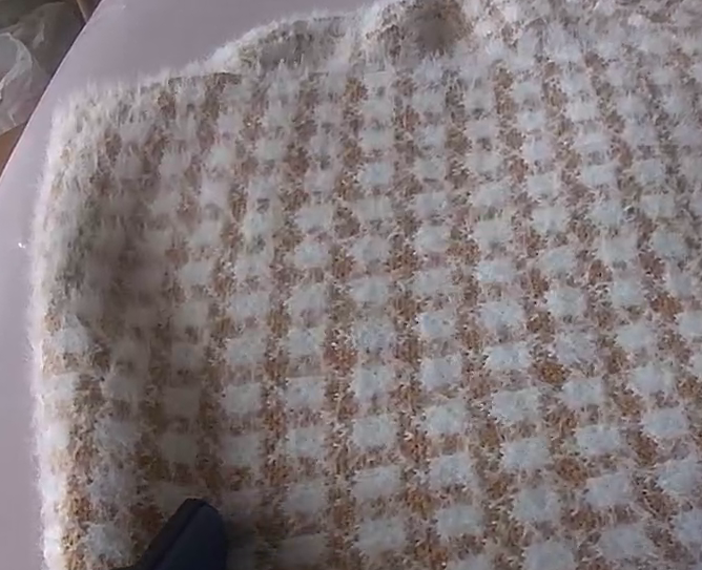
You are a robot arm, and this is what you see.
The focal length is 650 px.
1. please estimate depth for pixel <268, 449>
The distance from the camera to pixel <268, 449> is 11.9 cm.
2. Pixel <276, 391> — depth?
Seen from the camera, pixel <276, 391> lies at a depth of 12.5 cm.
3. How far away from the viewer does pixel <524, 97> sit?
Pixel <524, 97> is at a depth of 15.9 cm.
4. Distance from pixel <524, 97> to pixel <544, 259>?
The segment joining pixel <544, 259> and pixel <524, 97> has a length of 5.2 cm.
5. Does pixel <637, 93> appear deeper in the image than pixel <644, 413>? (Y/N)
Y.
6. From where this photo was taken, how far away is pixel <544, 259>?
Judging by eye, pixel <544, 259> is 13.2 cm from the camera.
7. depth of pixel <641, 129>
Pixel <641, 129> lies at roughly 14.7 cm from the camera.
